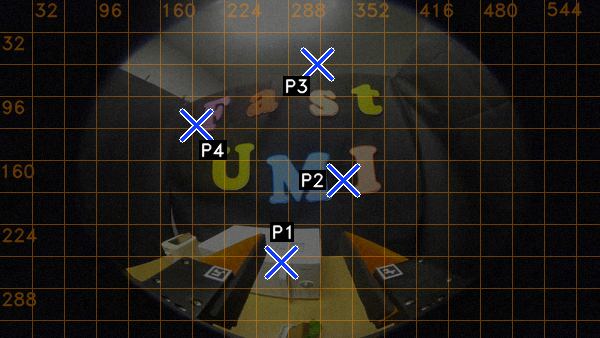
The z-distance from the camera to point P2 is 791 millimeters.
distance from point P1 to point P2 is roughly 566 millimeters
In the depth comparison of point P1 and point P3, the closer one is point P1.
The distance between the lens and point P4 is 907 millimeters.
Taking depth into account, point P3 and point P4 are 1832 millimeters apart.
